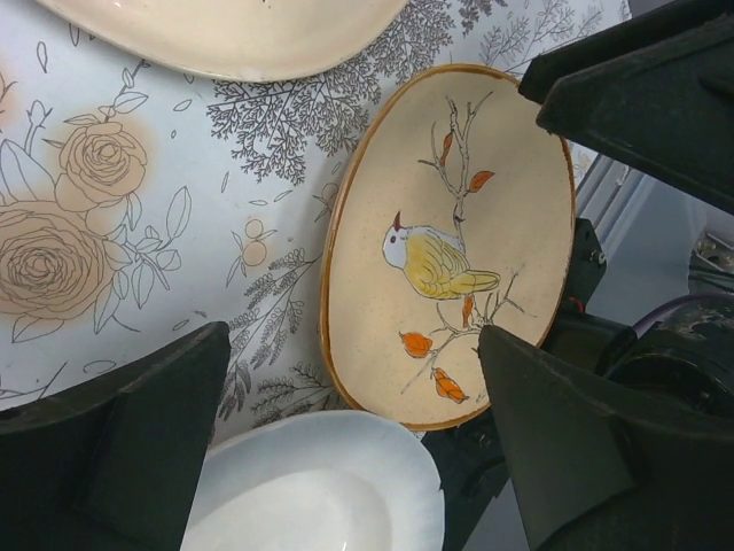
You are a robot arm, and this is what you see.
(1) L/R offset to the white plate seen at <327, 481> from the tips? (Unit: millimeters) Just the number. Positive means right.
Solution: -14
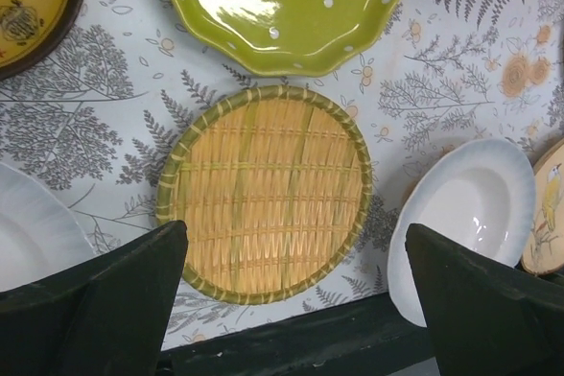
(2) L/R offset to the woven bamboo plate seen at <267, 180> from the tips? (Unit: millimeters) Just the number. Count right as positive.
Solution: -25
